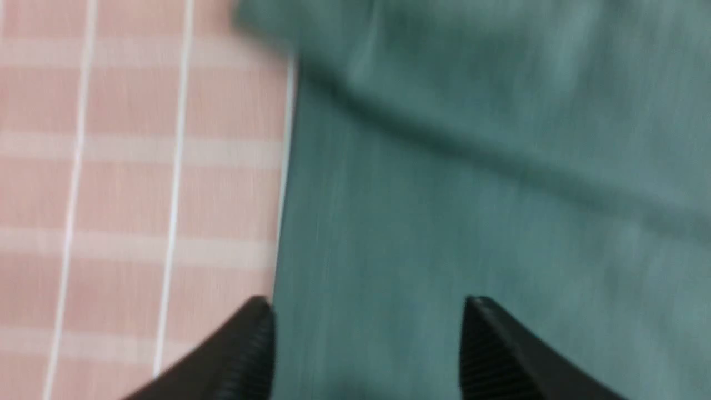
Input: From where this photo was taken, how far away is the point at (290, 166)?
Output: 21 cm
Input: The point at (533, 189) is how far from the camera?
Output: 20 cm
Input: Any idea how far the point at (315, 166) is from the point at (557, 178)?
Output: 10 cm
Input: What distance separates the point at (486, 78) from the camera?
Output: 20 cm
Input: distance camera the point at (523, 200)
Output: 20 cm
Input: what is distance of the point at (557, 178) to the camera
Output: 20 cm
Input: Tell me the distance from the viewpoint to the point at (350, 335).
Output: 20 cm
